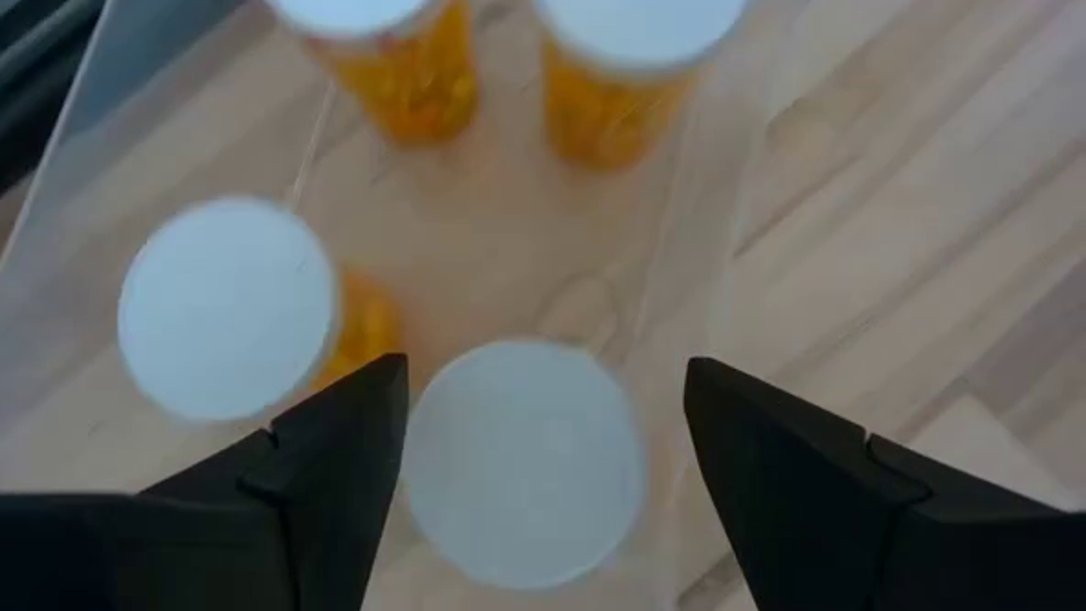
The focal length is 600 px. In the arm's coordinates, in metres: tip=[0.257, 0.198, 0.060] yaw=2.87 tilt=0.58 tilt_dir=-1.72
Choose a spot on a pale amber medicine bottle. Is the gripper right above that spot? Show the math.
Pale amber medicine bottle: at (371, 4)
Spot straight below the gripper: (558, 389)
Gap right in the image ≈ -0.037 m
Gap up in the image ≈ 0.080 m
Image right, in the arm's axes = (cos(yaw), sin(yaw)) = (cos(2.87), sin(2.87)) = (-0.963, 0.268)
Image up, in the arm's axes = (-sin(yaw), cos(yaw)) = (-0.268, -0.963)
Move = gap right × image right + gap up × image up = -0.037 × (-0.963, 0.268) + 0.080 × (-0.268, -0.963) = (0.014, -0.087) m
Target = tip + move = (0.257, 0.198) + (0.014, -0.087) = (0.271, 0.111) m
Distance to move = √(0.014² + (-0.087)²) = 0.088 m
Lined up (within 0.02 m)? 0.088 ≥ 0.02, so no
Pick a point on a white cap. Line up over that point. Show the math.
White cap: at (228, 316)
Spot straight below the gripper: (558, 389)
Gap right in the image ≈ -0.064 m
Gap up in the image ≈ 0.014 m
Image right, in the arm's axes = (cos(yaw), sin(yaw)) = (cos(2.87), sin(2.87)) = (-0.963, 0.268)
Image up, in the arm's axes = (-sin(yaw), cos(yaw)) = (-0.268, -0.963)
Move = gap right × image right + gap up × image up = -0.064 × (-0.963, 0.268) + 0.014 × (-0.268, -0.963) = (0.058, -0.031) m
Target = tip + move = (0.257, 0.198) + (0.058, -0.031) = (0.315, 0.167) m
Distance to move = √(0.058² + (-0.031)²) = 0.066 m
Lined up already (within 0.02 m)? 0.066 ≥ 0.02, so no
